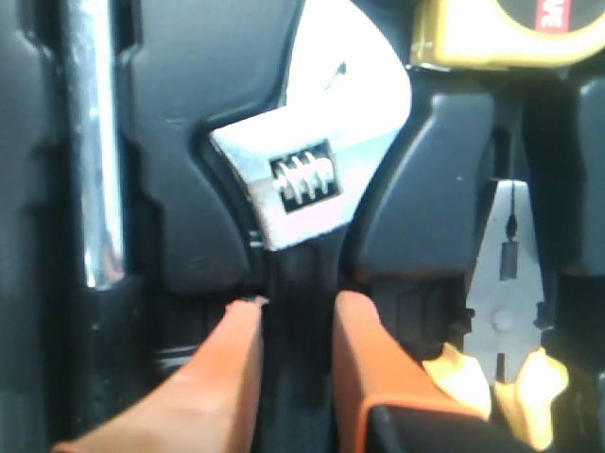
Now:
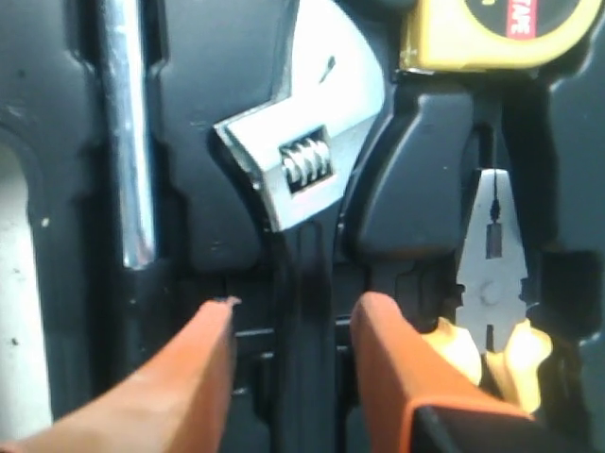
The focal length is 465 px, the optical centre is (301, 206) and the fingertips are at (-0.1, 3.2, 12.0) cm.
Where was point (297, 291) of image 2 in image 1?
[289, 316]
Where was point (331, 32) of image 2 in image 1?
[346, 33]
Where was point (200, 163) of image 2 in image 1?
[178, 167]
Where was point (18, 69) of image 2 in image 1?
out of view
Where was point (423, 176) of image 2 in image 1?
[434, 188]
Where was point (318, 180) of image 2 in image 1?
[319, 200]
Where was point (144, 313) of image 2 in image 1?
[109, 340]
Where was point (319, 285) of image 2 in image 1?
[314, 311]
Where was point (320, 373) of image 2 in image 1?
[314, 408]
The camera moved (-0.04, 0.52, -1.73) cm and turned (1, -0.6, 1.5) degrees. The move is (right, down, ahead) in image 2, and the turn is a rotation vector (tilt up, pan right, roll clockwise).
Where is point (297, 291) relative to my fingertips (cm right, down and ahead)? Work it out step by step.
Match in image 1: (289, 316)
Lens distortion: small
With the camera's turn undone = (289, 316) rotated by (-1, 0.6, -1.5) degrees = (297, 325)
Shift in y = 325 − 291 = 34 px
Pixels from centre = 325 − 206 = 119 px
Depth = (focal length × move down − pixels from centre × move ahead) / shift = (465 × 0.52 − 119 × (-1.73)) / 34 = (241.8 − (-205.87)) / 34 = 447.67 / 34 = 13.2 cm
Right of the camera = (x − centre x) × depth / focal length = (297 − 301) × 13.2 / 465 = -0.1 cm
Down from the camera = (y − centre y) × depth / focal length = (291 − 206) × 13.2 / 465 = 2.4 cm
Offset = (right, down, depth) − fingertips = (-0.1, 2.4, 13.2) − (-0.1, 3.2, 12.0) = (0.0, -0.8, 1.2) cm
Between the fingers? maybe
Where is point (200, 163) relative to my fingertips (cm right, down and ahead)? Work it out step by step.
Match in image 1: (178, 167)
Lens distortion: small
With the camera's turn undone = (178, 167) rotated by (-1, 0.6, -1.5) degrees = (182, 178)
Shift in x = 182 − 200 = -18 px
Pixels from centre = 182 − 301 = -119 px
Depth = (focal length × move right − pixels from centre × move ahead) / shift = (465 × (-0.04) − (-119) × (-1.73)) / (-18) = (-18.6 − 205.87) / (-18) = -224.47 / (-18) = 12.5 cm
Right of the camera = (x − centre x) × depth / focal length = (200 − 301) × 12.5 / 465 = -2.7 cm
Down from the camera = (y − centre y) × depth / focal length = (163 − 206) × 12.5 / 465 = -1.2 cm
Offset = (right, down, depth) − fingertips = (-2.7, -1.2, 12.5) − (-0.1, 3.2, 12.0) = (-2.6, -4.4, 0.5) cm
Between the fingers? no
